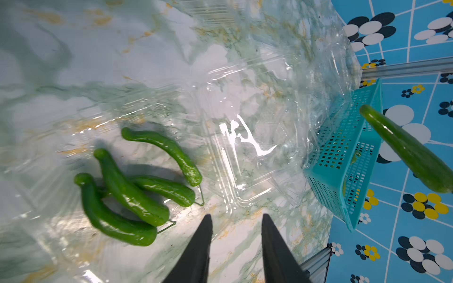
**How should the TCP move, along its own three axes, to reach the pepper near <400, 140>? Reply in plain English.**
15.9 cm right, 1.3 cm up and 6.9 cm forward in the gripper frame.

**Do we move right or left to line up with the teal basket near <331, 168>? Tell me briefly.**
Confirmed: right.

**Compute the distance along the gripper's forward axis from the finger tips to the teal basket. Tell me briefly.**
22.3 cm in the pointing direction.

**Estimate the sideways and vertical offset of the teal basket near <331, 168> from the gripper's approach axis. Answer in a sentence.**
The sideways and vertical offset from the gripper's axis to the teal basket near <331, 168> is 22.0 cm right and 14.1 cm down.

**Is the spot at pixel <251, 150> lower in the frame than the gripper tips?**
No.

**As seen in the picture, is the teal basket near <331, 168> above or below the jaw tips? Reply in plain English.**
In the picture, the teal basket near <331, 168> is above the jaw tips.

